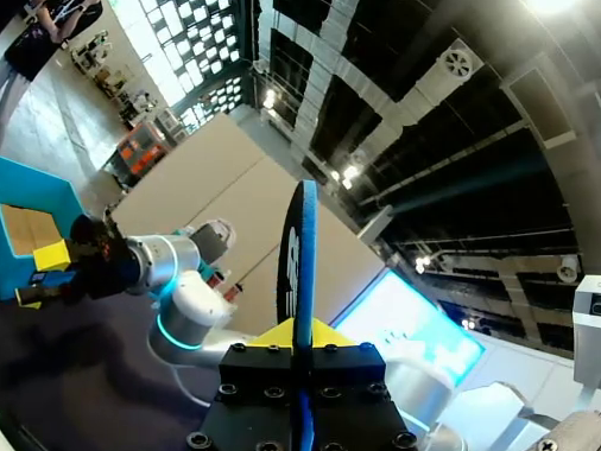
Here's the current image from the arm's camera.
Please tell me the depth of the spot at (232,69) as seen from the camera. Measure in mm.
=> Estimated at 7333 mm.
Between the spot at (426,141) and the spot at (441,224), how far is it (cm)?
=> It's about 255.7 cm.
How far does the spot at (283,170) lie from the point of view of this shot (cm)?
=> Around 238.6 cm.
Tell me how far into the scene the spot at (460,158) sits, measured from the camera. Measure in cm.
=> Maybe 452.6 cm.
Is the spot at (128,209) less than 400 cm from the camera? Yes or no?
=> yes
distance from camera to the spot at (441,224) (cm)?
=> It's roughly 630.6 cm from the lens.
